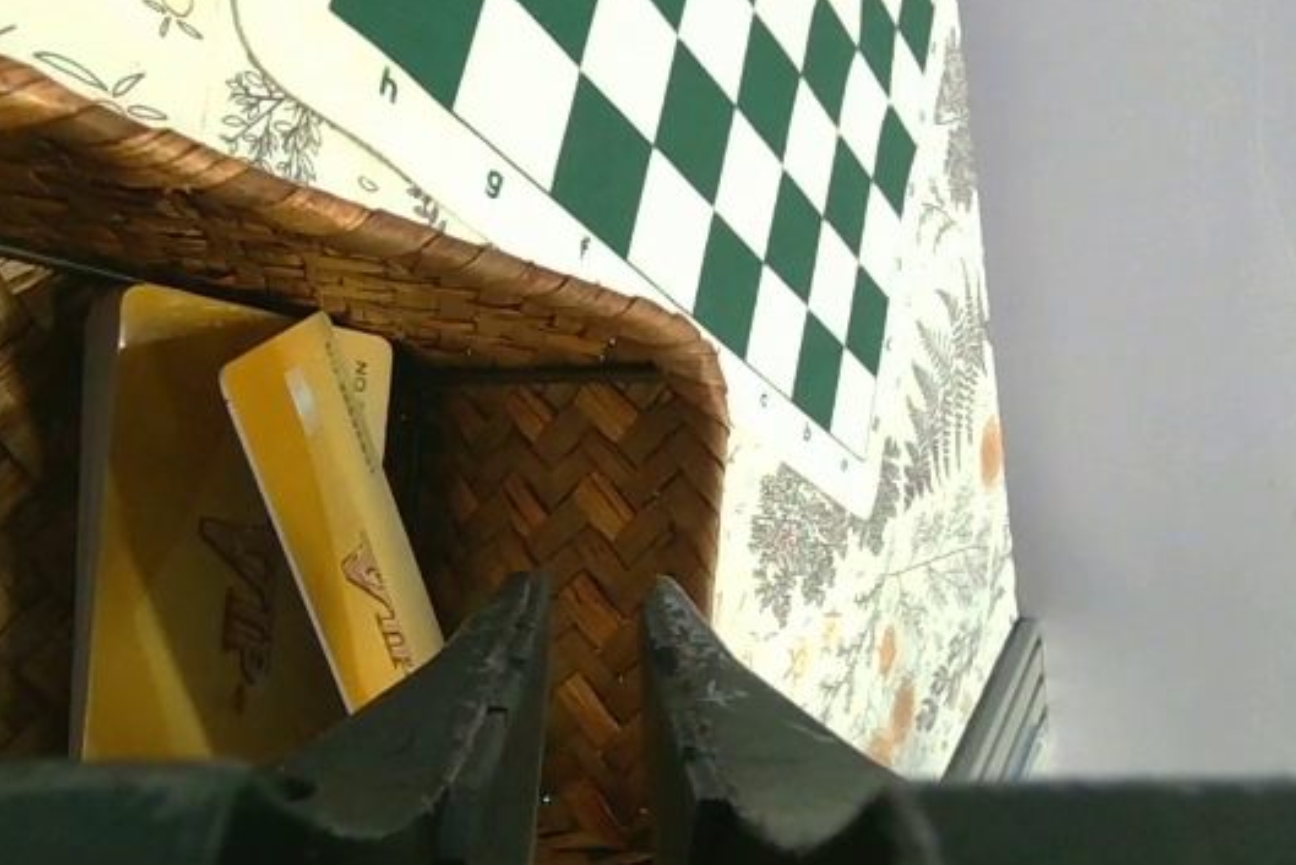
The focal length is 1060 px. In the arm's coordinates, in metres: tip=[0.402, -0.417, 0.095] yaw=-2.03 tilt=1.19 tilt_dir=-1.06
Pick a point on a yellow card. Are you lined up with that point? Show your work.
Yellow card: pixel (305, 427)
Spot straight below the gripper: (383, 577)
Offset right in the picture ~ -0.013 m
Offset up in the picture ~ 0.024 m
Picture right, in the arm's axes = (cos(yaw), sin(yaw)) = (cos(-2.03), sin(-2.03)) = (-0.443, -0.896)
Picture up, in the arm's axes = (-sin(yaw), cos(yaw)) = (0.896, -0.443)
Move = offset right * picture right + offset up * picture up = -0.013 * (-0.443, -0.896) + 0.024 * (0.896, -0.443) = (0.027, 0.001) m
New position = tip + move = (0.402, -0.417) + (0.027, 0.001) = (0.429, -0.416) m
Distance to move = sqrt(0.027**2 + 0.001**2) = 0.027 m
Lined up (within 0.02 m)? 0.027 >= 0.02, so no
